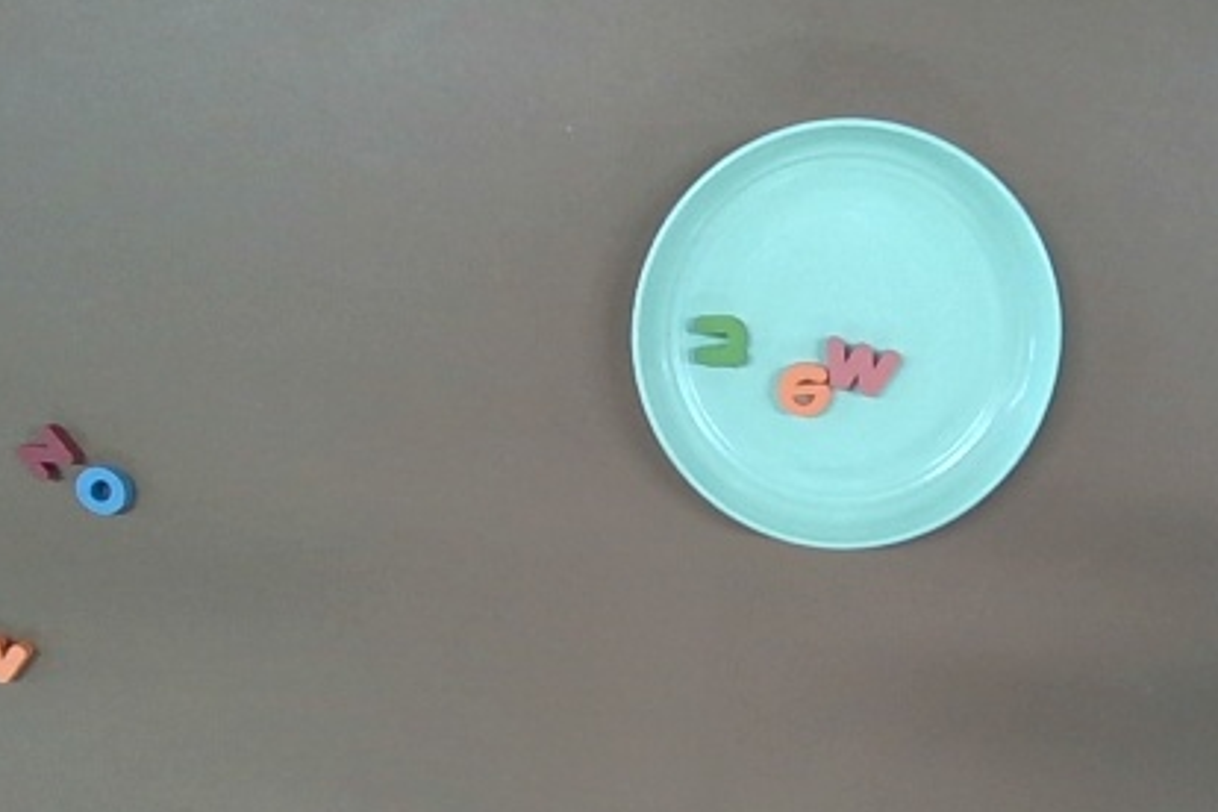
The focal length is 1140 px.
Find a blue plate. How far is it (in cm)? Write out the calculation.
Position in the image: (851, 230)
Opposite edges: (634, 333), (1060, 333)
Size in the image = 1060 - 634 = 426 px
True size ≈ 19.8 cm
Depth = focal length × true size / size in the image = 1140 × 19.8 / 426 = 53.0 cm
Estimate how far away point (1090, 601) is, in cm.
58.4
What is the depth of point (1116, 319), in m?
0.548
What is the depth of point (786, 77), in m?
0.523
